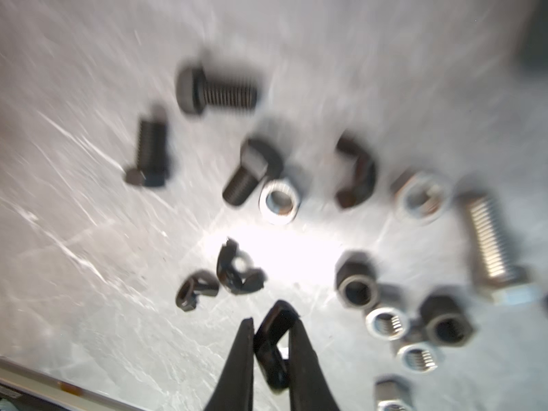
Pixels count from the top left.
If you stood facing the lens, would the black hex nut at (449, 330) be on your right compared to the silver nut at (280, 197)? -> no
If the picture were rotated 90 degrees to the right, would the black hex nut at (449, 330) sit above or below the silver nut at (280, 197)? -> below
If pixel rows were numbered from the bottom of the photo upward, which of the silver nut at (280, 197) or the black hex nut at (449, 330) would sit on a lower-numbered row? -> the black hex nut
